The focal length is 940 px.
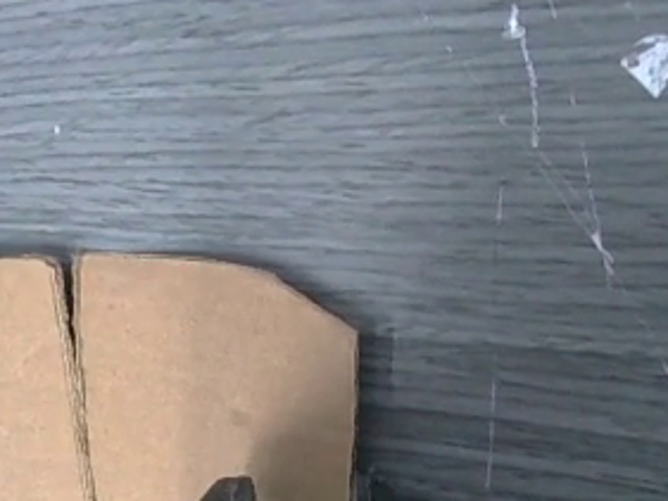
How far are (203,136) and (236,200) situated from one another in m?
0.01

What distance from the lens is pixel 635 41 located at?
0.12 meters

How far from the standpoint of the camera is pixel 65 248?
170 millimetres

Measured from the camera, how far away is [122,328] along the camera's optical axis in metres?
0.17

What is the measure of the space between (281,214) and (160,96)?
0.03 metres

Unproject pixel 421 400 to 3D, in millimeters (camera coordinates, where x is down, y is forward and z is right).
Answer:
(23, 142, 13)

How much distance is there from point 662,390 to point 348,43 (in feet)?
0.22

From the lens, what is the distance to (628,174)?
0.414 feet

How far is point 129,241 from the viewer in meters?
0.16

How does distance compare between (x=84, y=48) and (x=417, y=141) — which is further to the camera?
(x=84, y=48)

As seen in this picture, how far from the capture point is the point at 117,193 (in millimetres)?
164

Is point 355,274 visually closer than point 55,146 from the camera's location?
Yes

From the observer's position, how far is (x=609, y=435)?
13.0 cm

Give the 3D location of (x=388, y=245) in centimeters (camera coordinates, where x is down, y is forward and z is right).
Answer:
(0.0, 14.2, 0.8)

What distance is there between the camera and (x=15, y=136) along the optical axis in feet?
0.57

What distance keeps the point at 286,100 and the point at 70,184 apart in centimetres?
4.6

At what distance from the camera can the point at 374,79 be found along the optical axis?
0.14 meters

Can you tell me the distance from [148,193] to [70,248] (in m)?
0.02

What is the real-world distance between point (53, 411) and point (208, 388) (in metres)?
0.04

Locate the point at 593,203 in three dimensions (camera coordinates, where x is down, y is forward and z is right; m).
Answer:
(-0.006, 0.128, 0.035)
